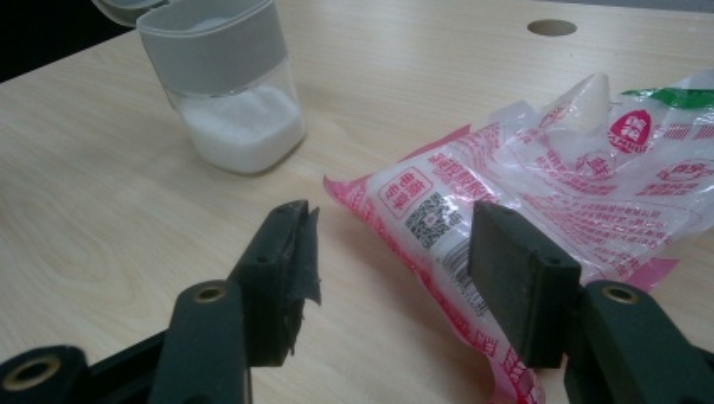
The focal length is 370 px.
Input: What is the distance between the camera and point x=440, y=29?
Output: 16.8 inches
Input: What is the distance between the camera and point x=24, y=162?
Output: 12.6 inches
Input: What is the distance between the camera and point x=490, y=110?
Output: 11.8 inches
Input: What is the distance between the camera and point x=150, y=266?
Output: 8.7 inches
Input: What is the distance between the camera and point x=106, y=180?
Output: 11.3 inches
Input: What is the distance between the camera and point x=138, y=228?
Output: 9.7 inches
